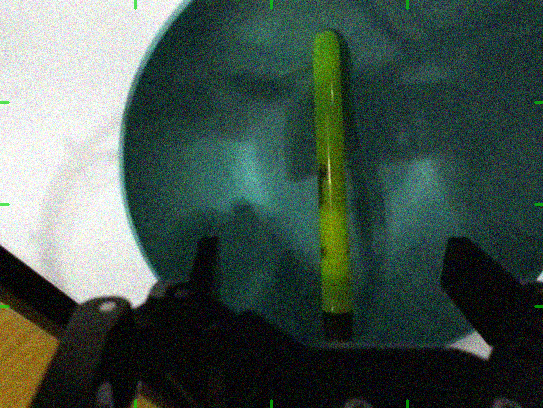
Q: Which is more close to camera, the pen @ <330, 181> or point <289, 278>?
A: The pen @ <330, 181>
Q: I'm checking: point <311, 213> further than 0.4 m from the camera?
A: No
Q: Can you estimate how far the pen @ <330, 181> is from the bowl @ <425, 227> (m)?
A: 0.061 m
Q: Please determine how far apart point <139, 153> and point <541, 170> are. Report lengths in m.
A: 0.157 m
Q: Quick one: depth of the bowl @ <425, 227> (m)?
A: 0.215 m
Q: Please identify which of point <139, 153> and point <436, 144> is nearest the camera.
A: Point <139, 153>
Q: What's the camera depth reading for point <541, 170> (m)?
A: 0.170 m
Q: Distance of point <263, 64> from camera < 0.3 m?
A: Yes
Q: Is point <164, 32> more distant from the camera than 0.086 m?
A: Yes
